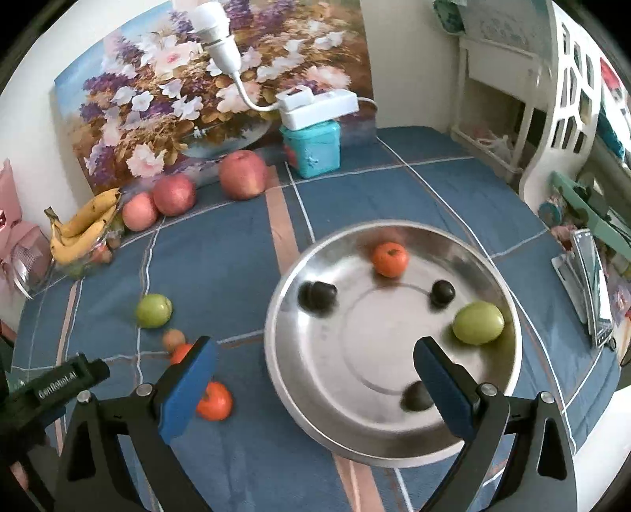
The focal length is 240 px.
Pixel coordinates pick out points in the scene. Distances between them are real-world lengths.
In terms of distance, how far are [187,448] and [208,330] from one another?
0.126 meters

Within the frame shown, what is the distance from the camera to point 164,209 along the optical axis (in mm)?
332

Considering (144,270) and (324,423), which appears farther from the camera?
(144,270)

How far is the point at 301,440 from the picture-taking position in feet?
0.530

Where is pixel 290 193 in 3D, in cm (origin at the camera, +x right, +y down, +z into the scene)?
(-3.5, -11.1, 33.7)

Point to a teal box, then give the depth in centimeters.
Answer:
(314,148), 32.3 centimeters

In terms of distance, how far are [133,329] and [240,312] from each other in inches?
6.04

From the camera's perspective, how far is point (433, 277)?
0.235m

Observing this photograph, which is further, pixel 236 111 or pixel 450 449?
pixel 236 111

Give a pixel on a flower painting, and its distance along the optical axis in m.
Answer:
(178, 87), 0.260 m

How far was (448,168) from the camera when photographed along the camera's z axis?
1.164ft

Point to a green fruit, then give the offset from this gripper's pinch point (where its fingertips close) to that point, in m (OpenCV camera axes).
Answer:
(478, 323), offset (0.139, 0.009, 0.041)

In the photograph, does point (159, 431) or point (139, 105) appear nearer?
point (159, 431)

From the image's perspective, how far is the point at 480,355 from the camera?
6.97 inches

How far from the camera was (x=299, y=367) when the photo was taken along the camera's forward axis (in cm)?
19.1

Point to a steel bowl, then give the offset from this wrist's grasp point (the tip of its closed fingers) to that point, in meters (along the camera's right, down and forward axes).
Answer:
[300,394], offset (-0.012, 0.058, 0.038)

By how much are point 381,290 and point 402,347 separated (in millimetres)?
63

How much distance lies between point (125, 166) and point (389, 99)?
0.554m

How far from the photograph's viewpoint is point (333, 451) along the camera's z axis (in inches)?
5.14

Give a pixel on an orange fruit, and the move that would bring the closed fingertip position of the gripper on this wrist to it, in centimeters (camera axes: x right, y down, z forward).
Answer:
(389,259), offset (7.2, -4.7, 9.7)

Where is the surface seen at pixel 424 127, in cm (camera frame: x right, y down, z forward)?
(26.8, -34.8, 47.0)

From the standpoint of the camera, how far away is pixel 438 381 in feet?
0.269
